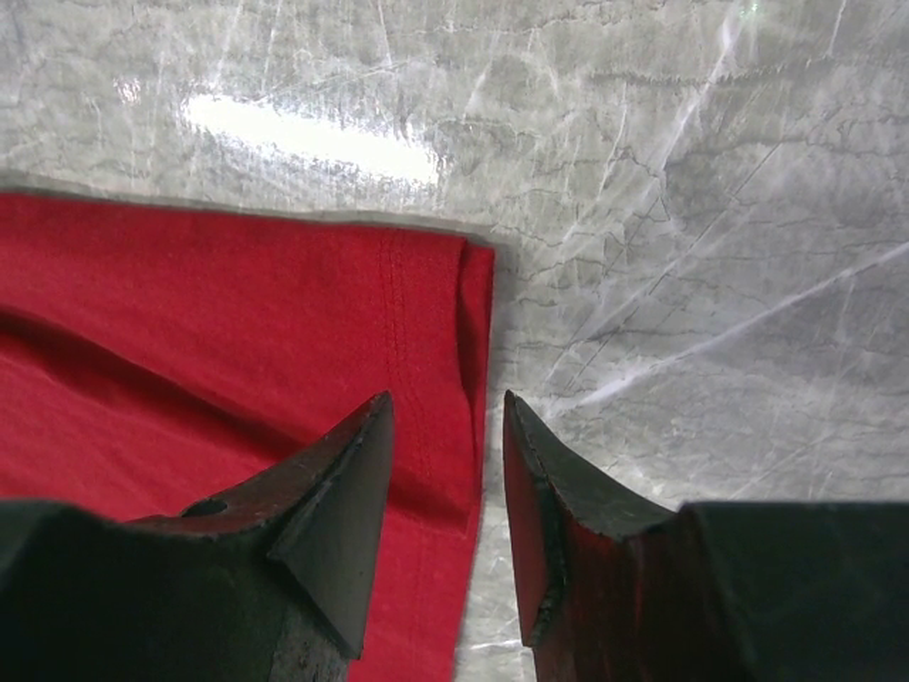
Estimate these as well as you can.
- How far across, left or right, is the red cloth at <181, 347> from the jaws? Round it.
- Left 10 centimeters
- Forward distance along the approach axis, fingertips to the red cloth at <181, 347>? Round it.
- 5 centimeters
